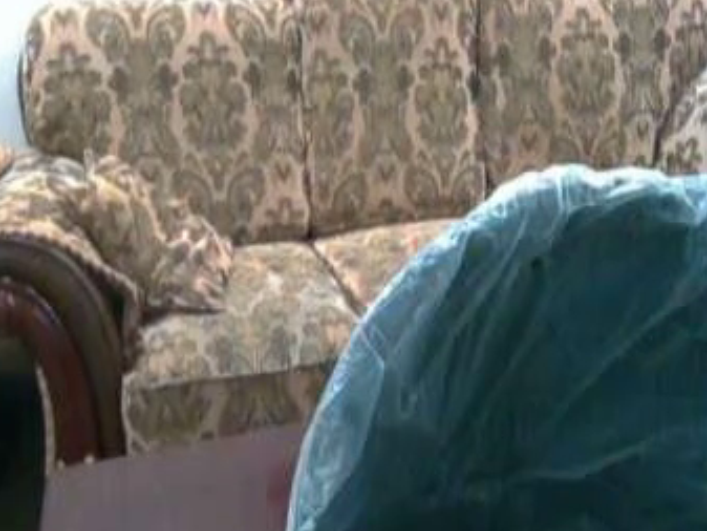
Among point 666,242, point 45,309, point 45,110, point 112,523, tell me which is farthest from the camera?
point 45,110

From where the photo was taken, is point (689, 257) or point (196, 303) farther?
point (196, 303)

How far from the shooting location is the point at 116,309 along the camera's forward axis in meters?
1.37

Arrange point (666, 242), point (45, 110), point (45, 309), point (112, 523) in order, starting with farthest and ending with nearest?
point (45, 110) > point (45, 309) > point (112, 523) > point (666, 242)

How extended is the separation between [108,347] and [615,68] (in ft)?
5.34

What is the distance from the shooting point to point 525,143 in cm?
212.9

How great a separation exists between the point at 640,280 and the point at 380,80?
69.30 inches

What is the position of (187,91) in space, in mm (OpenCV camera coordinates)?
(-454, -353, 1844)

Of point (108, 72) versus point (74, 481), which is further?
point (108, 72)

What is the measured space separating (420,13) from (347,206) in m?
0.46

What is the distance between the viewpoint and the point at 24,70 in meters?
1.75

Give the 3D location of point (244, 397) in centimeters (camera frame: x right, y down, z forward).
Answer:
(-22.5, 20.2, 136.6)

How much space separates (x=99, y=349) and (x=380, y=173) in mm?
962

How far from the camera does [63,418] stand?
1.31 metres

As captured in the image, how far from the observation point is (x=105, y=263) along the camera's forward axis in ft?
4.65

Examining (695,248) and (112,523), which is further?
(112,523)

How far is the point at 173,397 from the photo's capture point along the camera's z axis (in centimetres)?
133.4

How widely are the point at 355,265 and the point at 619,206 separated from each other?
57.57 inches

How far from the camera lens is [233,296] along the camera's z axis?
154.7 cm

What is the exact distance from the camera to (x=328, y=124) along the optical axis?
1.97m

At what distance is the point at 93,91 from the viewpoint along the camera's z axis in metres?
1.76

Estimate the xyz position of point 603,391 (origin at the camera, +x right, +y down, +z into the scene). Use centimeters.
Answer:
(10.4, 4.1, 30.2)

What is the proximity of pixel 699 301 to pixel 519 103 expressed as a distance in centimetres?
189.3
